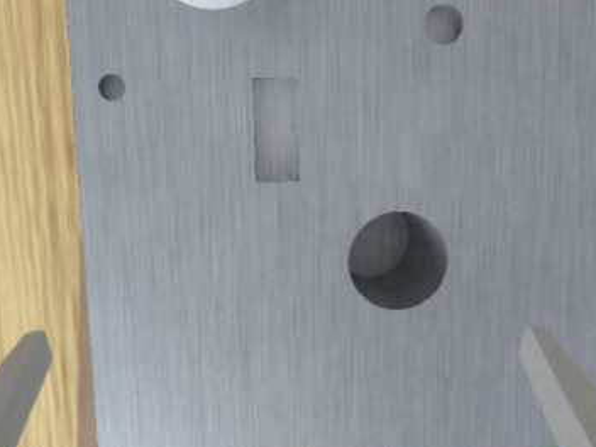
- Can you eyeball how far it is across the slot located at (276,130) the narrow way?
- 1.4 centimetres
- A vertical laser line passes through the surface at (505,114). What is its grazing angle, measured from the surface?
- 90°
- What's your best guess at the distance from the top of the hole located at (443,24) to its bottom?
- 0.7 centimetres
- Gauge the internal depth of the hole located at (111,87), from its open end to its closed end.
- 0.7 centimetres
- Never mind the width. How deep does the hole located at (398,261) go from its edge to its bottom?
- 5.4 centimetres
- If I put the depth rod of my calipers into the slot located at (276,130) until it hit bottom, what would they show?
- 0.4 centimetres
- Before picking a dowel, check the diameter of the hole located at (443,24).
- 1.2 centimetres
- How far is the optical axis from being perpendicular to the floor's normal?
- 83°
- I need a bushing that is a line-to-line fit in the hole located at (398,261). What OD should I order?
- 3.3 centimetres
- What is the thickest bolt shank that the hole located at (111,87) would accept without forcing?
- 0.8 centimetres
